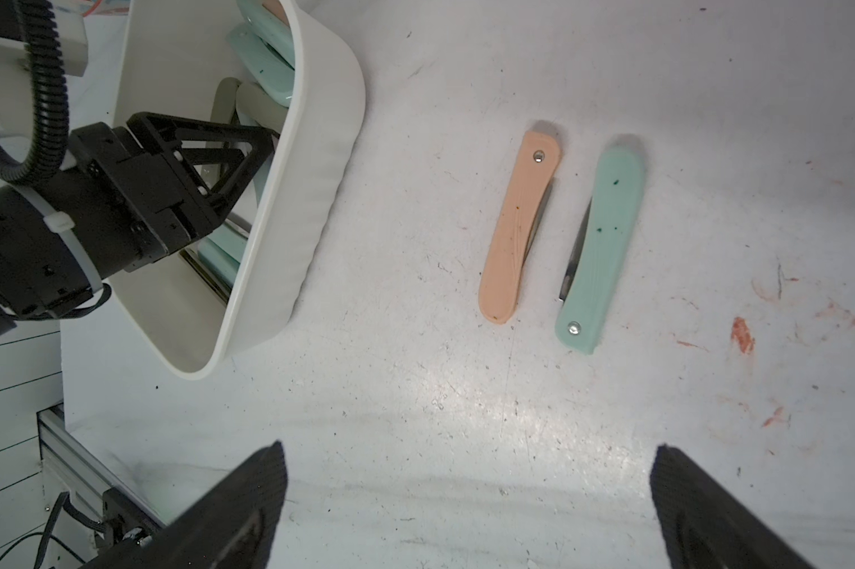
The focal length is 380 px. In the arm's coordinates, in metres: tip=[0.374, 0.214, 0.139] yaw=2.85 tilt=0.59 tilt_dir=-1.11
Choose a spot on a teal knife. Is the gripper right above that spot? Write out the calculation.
Teal knife: pixel (600, 246)
Where the gripper would land: (563, 344)
Offset right in the image: about 0.020 m
Offset up in the image: about 0.051 m
Image right, in the arm's axes = (cos(yaw), sin(yaw)) = (cos(2.85), sin(2.85)) = (-0.958, 0.287)
Image up, in the arm's axes = (-sin(yaw), cos(yaw)) = (-0.287, -0.958)
Move = offset right * image right + offset up * image up = 0.020 * (-0.958, 0.287) + 0.051 * (-0.287, -0.958) = (-0.034, -0.043) m
Target = tip + move = (0.374, 0.214) + (-0.034, -0.043) = (0.340, 0.171) m
Length of the move = sqrt((-0.034)^2 + (-0.043)^2) = 0.055 m
Lined up (within 0.02 m)? 0.055 >= 0.02, so no
